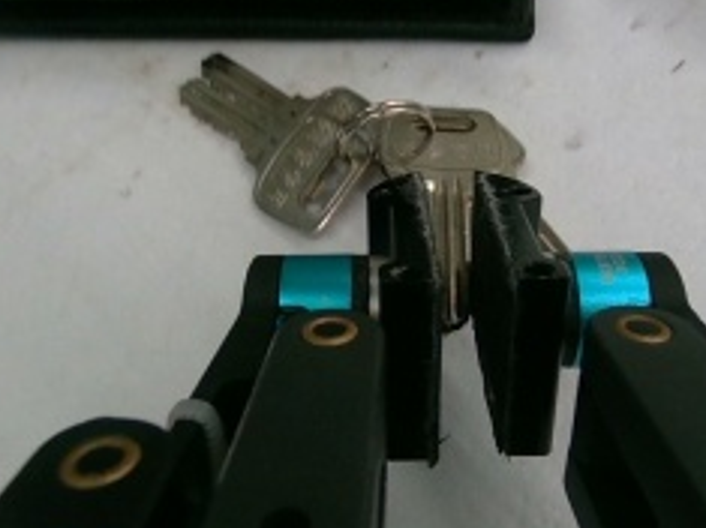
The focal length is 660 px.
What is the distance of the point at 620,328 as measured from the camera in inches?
2.84

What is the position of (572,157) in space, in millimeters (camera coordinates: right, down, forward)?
(46, -22, 134)

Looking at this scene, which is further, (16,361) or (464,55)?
(464,55)

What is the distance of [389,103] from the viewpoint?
139mm

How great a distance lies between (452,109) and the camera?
13.8 cm

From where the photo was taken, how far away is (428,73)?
0.148 meters

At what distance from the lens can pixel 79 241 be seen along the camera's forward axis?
13.7cm

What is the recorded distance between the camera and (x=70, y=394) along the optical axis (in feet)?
0.403

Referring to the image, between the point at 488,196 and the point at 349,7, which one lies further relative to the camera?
the point at 349,7

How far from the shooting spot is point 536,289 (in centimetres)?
7.9

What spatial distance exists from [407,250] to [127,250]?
2.76 inches

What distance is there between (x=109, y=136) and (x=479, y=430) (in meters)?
0.102

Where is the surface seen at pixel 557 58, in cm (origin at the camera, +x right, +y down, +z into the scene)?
(4.7, -4.7, 14.6)

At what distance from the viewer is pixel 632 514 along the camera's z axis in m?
0.065

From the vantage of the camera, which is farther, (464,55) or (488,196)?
(464,55)

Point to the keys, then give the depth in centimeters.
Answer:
(316, 145), 13.4 centimeters

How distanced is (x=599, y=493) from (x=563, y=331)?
2.0cm

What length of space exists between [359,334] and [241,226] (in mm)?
67
